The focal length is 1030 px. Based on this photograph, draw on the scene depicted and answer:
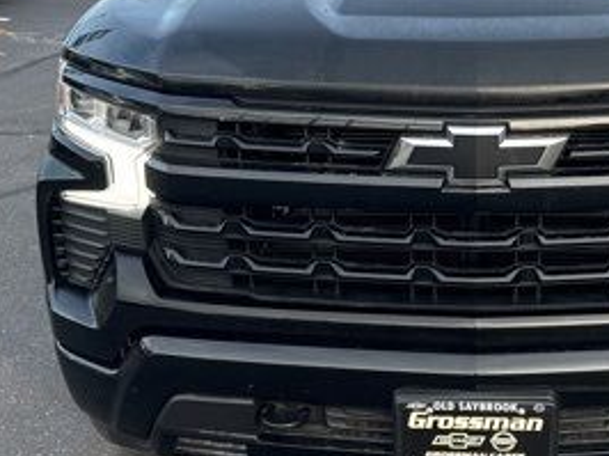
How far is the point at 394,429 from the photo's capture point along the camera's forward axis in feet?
7.25

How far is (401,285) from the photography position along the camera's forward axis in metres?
2.19

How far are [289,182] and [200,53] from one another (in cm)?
35

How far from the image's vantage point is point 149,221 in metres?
2.32

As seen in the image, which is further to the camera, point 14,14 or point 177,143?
point 14,14

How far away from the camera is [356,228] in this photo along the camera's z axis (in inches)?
85.8

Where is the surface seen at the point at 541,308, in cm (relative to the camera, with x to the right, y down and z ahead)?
(50, 17, 214)

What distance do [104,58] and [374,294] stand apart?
0.81 metres

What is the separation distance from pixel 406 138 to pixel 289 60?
0.98 ft

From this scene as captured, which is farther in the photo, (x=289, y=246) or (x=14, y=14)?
(x=14, y=14)

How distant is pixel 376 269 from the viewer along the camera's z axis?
219cm

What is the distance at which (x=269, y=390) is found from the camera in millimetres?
2260

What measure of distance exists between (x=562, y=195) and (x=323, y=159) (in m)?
0.50

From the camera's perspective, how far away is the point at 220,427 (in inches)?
92.4

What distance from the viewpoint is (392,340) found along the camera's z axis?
7.20ft

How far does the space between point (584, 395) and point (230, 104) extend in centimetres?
96

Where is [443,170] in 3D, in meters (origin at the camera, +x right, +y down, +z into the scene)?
(0.28, -0.12, 2.08)

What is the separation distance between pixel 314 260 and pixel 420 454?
0.47 metres

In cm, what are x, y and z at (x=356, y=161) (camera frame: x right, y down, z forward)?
(11, -14, 214)

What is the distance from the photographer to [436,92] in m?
2.05

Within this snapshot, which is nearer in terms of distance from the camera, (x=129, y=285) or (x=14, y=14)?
(x=129, y=285)
